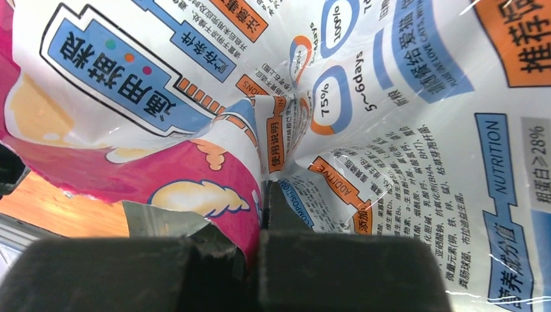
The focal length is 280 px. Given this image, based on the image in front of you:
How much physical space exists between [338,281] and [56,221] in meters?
0.62

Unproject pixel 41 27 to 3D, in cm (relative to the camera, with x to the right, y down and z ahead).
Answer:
(-10.9, -6.0, 13.0)

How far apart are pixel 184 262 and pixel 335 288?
21mm

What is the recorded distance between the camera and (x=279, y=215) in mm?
95

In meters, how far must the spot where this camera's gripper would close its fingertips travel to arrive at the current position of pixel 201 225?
0.06

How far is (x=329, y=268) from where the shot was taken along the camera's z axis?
3.2 centimetres

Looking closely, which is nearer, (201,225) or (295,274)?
(295,274)

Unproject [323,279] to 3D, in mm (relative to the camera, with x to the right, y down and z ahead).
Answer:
(6, 14, 31)

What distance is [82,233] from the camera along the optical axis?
0.48 m

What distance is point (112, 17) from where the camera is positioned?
0.13 m

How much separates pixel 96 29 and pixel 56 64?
0.095 ft

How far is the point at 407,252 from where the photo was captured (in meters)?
0.03

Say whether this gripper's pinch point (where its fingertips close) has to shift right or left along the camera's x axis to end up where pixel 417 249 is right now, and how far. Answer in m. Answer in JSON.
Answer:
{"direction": "right", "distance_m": 0.023}

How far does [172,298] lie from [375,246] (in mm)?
26

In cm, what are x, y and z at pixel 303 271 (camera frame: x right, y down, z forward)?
(0.3, 1.3, 3.1)

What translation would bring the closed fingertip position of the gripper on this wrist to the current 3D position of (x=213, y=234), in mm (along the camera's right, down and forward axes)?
(-11, 5, -70)

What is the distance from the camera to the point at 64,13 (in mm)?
129

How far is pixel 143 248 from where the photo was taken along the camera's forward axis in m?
0.03

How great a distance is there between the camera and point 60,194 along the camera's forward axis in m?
0.45

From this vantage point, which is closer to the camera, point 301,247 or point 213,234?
point 301,247

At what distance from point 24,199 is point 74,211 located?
13.5 centimetres

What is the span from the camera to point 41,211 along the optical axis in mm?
499
